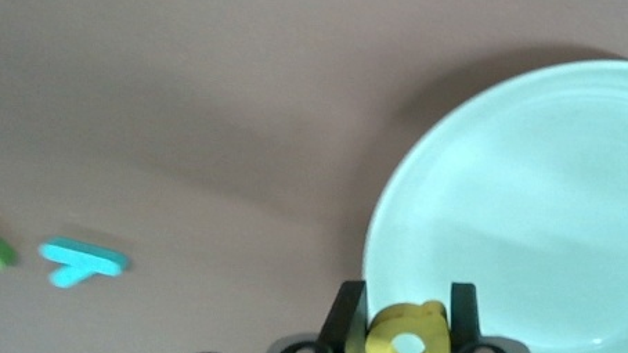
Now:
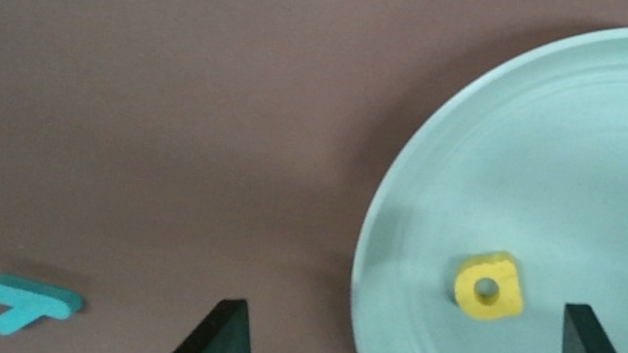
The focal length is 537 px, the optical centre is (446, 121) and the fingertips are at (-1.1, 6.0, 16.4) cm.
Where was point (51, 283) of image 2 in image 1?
[100, 245]
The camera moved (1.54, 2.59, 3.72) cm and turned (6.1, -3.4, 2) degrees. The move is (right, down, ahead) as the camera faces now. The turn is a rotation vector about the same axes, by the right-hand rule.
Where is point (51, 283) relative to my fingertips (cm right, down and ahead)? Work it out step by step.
In image 1: (100, 245)
Lens distortion: small
Corrected for the turn = (100, 245) rotated by (-6.1, 3.4, -2) degrees = (139, 313)
Shift in x = 139 − 51 = 88 px
Pixels from centre = 139 − 446 = -307 px
Depth = (focal length × move right − pixels from centre × move ahead) / shift = (537 × 1.54 − (-307) × 3.72) / 88 = (826.98 − (-1142.04)) / 88 = 1969.02 / 88 = 22.4 cm
Right of the camera ≈ -16.7 cm
Down from the camera ≈ 6.8 cm
From the fingertips = (right, down, depth) − fingertips = (-16.7, 6.8, 22.4) − (-1.1, 6.0, 16.4) = (-15.6, 0.8, 6.0) cm
Between the fingers? no
